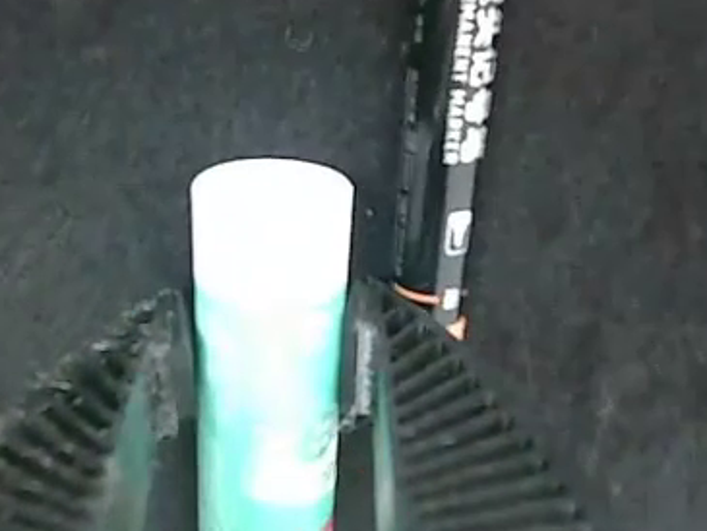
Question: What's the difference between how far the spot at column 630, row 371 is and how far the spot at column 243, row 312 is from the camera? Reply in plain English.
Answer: Roughly 3.1 centimeters farther from the camera.

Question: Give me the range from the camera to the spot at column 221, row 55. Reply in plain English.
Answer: Roughly 11.6 centimeters.

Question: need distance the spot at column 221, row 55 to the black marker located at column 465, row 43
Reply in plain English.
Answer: Approximately 3.3 centimeters.

